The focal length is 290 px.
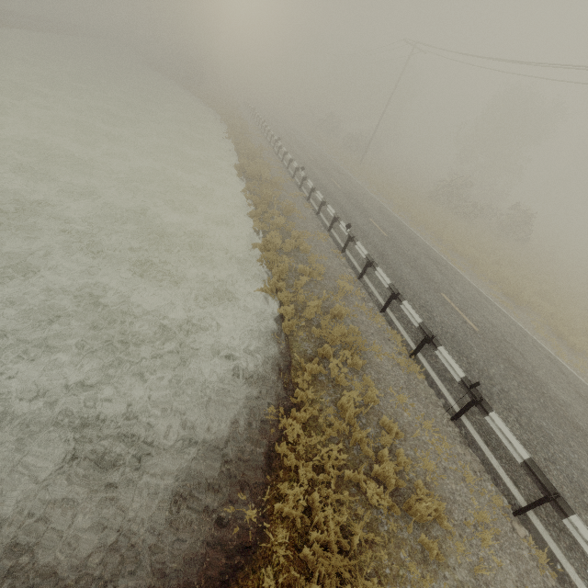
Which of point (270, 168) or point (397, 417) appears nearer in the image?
point (397, 417)

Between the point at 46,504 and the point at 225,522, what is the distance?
2555mm

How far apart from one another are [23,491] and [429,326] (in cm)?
1071

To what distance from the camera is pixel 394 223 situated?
63.3 feet

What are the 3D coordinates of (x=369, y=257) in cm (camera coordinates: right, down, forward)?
(304, -146, 1180)

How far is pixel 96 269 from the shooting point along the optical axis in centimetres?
842

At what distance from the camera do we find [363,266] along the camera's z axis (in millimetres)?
12617

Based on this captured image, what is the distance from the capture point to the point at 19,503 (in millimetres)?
4121

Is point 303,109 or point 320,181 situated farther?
point 303,109

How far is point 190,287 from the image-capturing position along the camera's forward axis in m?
9.12

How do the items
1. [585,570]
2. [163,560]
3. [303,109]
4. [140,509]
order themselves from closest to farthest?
[163,560]
[140,509]
[585,570]
[303,109]

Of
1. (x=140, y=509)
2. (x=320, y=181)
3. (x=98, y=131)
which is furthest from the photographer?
(x=320, y=181)

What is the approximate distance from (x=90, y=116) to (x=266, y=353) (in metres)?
22.2

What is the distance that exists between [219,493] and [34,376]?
4125 mm

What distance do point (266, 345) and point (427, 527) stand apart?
495cm

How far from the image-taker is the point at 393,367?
8344 mm

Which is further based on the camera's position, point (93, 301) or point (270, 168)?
point (270, 168)

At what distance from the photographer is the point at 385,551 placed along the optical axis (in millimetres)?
4684

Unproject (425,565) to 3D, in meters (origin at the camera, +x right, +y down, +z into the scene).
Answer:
(2.14, 4.41, 4.78)

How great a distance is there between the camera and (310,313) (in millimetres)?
8703

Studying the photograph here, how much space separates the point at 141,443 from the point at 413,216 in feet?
74.5
